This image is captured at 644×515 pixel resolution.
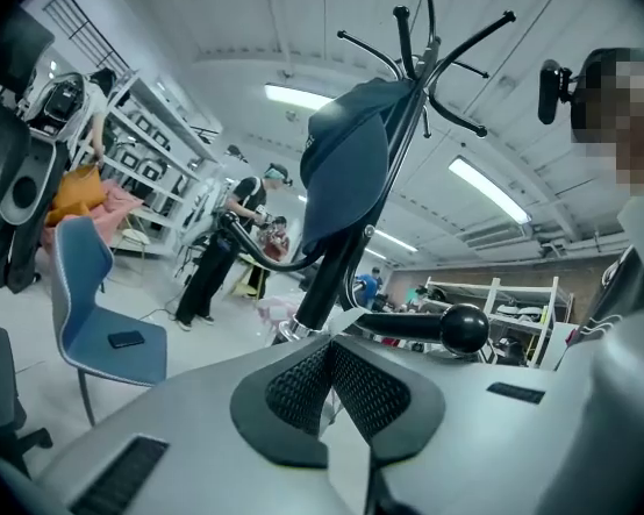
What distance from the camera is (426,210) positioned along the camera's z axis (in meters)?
2.84

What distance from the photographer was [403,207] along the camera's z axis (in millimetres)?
2863

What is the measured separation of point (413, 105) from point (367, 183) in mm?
174

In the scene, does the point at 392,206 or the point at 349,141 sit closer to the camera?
the point at 349,141

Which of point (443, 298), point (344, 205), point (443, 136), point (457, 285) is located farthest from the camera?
point (443, 298)

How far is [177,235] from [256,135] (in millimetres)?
2361

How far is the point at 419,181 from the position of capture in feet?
7.48

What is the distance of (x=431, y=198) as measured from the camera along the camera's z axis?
2463mm

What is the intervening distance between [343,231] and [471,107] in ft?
6.43

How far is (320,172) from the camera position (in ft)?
0.50

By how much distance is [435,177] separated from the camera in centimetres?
201.0

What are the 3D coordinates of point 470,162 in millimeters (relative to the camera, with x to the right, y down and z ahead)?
(1387, -884, 1197)

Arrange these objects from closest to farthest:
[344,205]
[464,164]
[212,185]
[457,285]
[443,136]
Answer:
[344,205] → [464,164] → [443,136] → [212,185] → [457,285]

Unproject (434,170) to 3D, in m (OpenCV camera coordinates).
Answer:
(1.479, -1.146, 1.906)

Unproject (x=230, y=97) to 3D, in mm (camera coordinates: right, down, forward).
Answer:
(-1490, -2518, 1992)

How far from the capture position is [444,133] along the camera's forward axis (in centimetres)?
132.8

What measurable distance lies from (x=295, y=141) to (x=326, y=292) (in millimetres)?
3247

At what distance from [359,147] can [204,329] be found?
80.18 inches

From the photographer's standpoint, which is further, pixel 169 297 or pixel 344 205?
pixel 169 297

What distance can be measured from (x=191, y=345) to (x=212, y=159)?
2.70m

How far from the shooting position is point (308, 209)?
16.0cm

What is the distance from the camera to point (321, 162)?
15.2 centimetres

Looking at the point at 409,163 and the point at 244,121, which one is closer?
the point at 409,163
